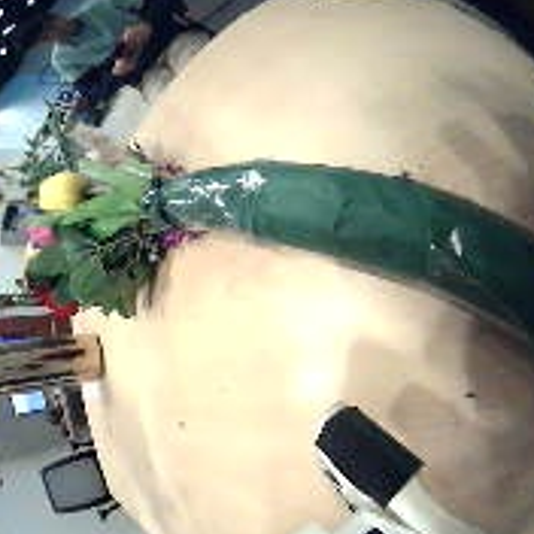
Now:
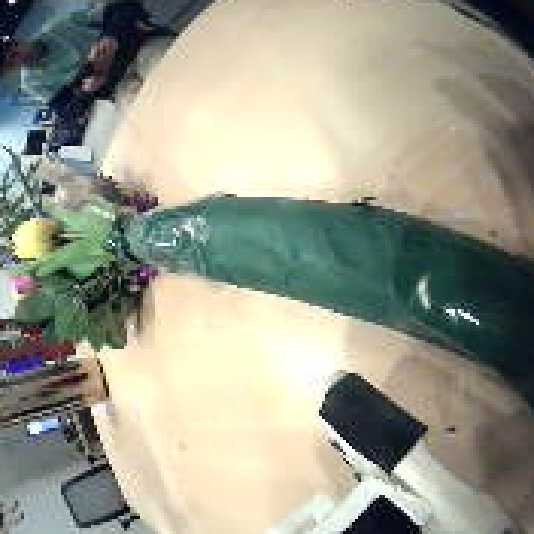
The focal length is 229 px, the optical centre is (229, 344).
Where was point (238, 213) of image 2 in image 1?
[286, 172]
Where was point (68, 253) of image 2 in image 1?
[97, 205]
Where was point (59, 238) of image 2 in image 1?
[88, 193]
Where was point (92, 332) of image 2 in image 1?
[105, 294]
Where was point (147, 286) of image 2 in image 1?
[165, 256]
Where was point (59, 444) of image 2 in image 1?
[43, 426]
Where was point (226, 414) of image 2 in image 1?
[236, 387]
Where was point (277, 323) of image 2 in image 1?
[305, 291]
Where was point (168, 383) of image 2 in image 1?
[175, 357]
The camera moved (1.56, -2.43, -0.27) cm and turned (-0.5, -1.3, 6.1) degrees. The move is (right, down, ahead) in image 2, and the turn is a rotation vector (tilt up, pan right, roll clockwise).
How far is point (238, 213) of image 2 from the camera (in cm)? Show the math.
Match in image 1: (286, 172)
Lens distortion: too large to triangulate
Depth by eye ~ 7.8 cm
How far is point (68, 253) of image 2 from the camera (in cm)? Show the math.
Match in image 1: (97, 205)
Lens distortion: too large to triangulate
Depth by eye ~ 14.2 cm
